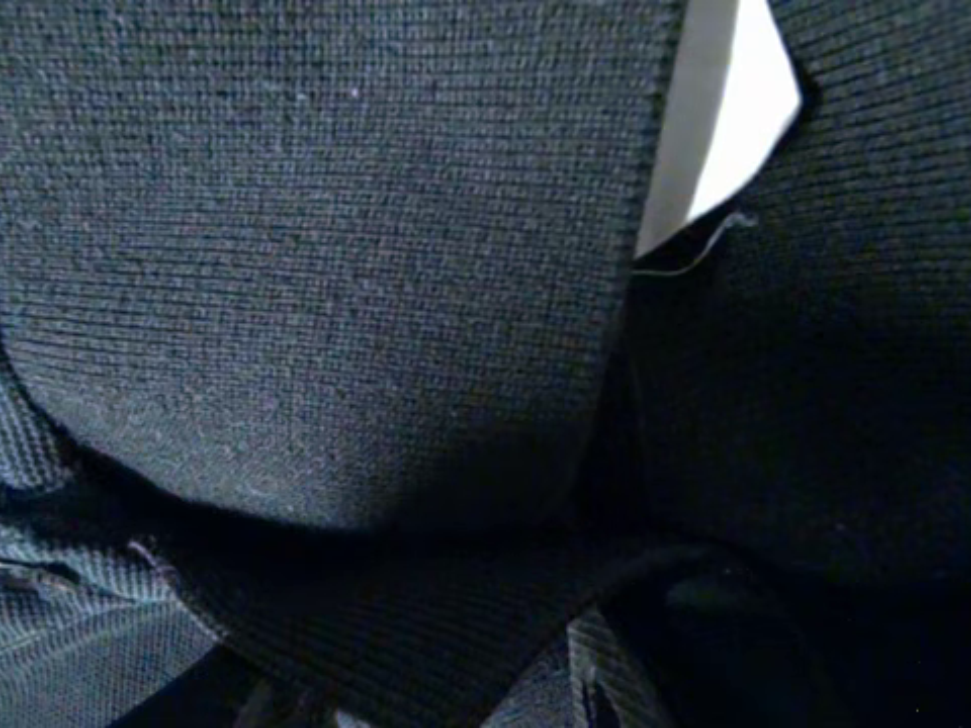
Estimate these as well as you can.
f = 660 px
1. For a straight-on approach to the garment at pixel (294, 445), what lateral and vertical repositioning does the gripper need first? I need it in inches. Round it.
1 in left, then 1 in up
